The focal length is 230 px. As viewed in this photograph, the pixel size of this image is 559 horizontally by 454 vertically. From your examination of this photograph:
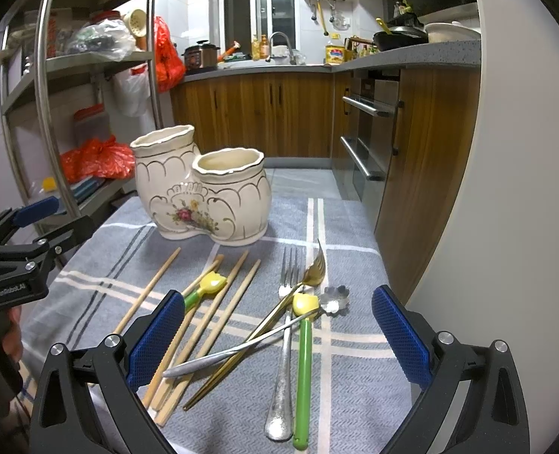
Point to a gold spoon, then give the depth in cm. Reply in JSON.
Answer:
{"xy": [278, 308], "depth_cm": 19.3}

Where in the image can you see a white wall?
[504, 203]

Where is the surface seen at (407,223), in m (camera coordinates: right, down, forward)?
(0.306, -0.007, 0.496)

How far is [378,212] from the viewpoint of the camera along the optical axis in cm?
69.8

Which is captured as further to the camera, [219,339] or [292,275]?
[292,275]

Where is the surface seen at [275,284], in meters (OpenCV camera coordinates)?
(-0.004, 0.057, 0.226)

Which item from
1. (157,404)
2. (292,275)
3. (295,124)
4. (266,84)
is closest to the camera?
(157,404)

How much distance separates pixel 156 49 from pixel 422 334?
1687 mm

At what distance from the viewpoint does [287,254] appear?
0.26 metres

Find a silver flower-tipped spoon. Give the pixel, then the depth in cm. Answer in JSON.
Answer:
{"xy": [233, 350], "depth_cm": 16.0}

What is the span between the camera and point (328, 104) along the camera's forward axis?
1.42 m

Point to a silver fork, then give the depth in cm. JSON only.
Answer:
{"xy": [284, 357], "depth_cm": 16.2}

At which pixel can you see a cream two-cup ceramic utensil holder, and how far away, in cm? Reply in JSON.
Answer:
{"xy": [203, 196], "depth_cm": 23.2}

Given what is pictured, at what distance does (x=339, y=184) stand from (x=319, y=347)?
4.329ft

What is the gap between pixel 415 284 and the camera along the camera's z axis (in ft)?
1.43

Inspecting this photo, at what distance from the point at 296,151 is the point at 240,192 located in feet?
5.00

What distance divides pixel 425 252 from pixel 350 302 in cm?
31.0

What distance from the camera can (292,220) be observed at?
308 mm

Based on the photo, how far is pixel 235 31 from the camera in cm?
159.2

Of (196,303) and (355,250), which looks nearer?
(196,303)

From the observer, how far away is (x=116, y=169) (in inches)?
23.11

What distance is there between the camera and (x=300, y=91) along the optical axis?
4.555ft
